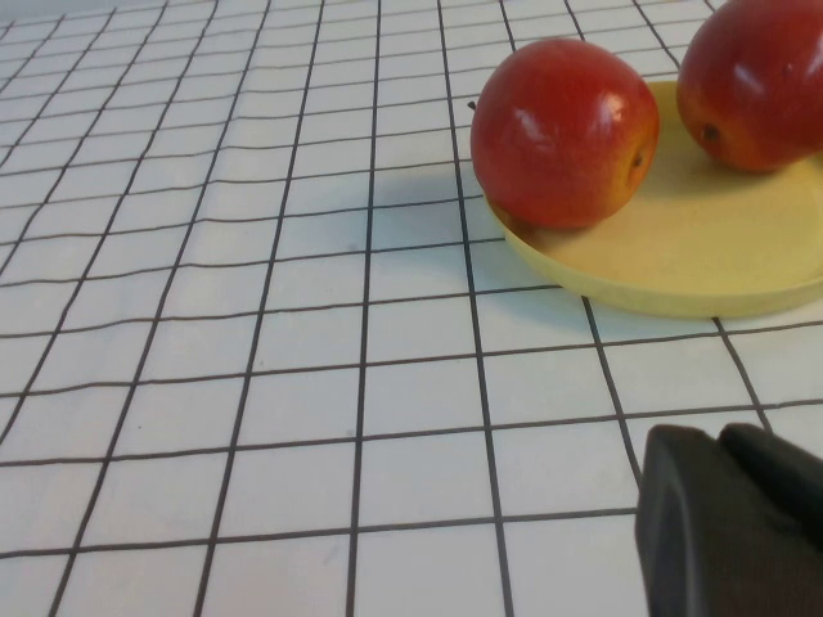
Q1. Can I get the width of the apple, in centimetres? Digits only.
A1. 8.0

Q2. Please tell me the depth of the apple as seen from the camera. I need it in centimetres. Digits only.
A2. 32.0

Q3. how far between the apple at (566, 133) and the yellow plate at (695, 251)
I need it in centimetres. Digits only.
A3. 8.2

